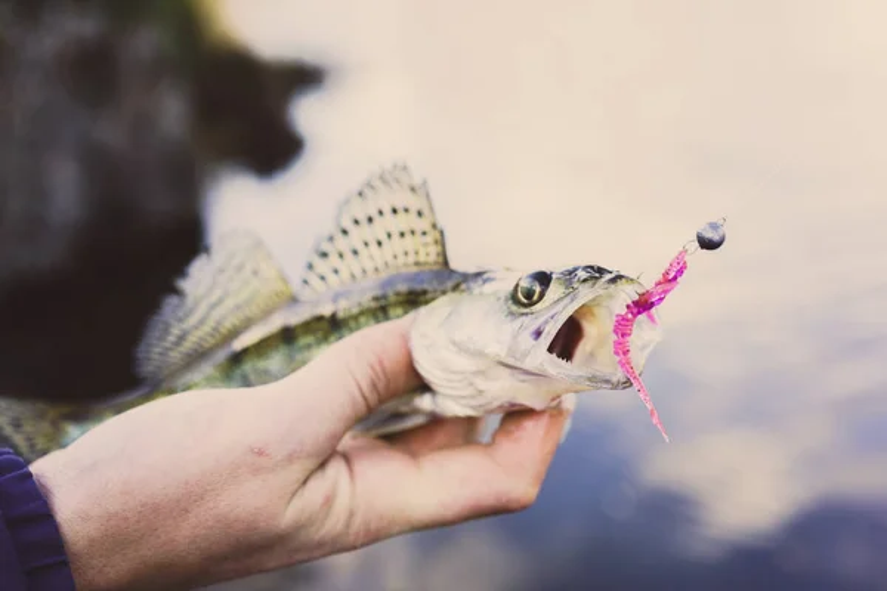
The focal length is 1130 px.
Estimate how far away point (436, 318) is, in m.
0.387
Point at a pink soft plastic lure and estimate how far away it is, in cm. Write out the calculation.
Pixel: (655, 300)
Opposite edges: (629, 377), (708, 223)
Size in pixels = sqrt((708 - 629)^2 + (377 - 223)^2) = 173 px
Physical size ≈ 5.0 cm
Distance from the camera = focal length * physical size / size in pixels = 1130 * 5.0 / 173 = 32.7 cm
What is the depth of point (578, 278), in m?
0.336
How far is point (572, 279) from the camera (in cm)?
33.8
